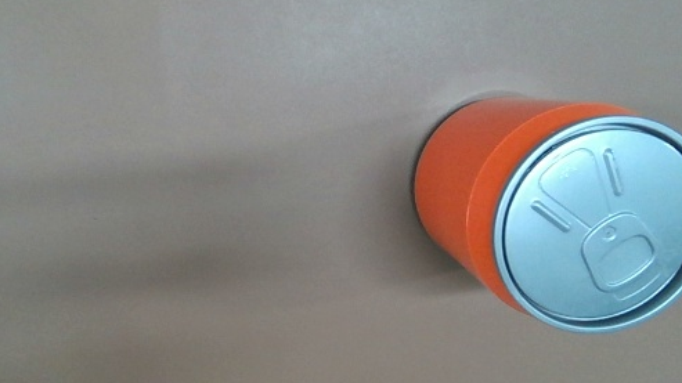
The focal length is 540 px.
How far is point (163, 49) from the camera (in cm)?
54.9
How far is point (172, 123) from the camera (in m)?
0.567
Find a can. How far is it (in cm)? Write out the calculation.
Position in the image: (576, 208)
Edges: (518, 308), (609, 103)
Apparent span = sqrt((609 - 518)**2 + (308 - 103)**2) = 224 px
True span ~ 16.5 cm
Distance from the camera = focal length * true span / apparent span = 540 * 16.5 / 224 = 39.8 cm
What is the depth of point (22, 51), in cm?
54.8
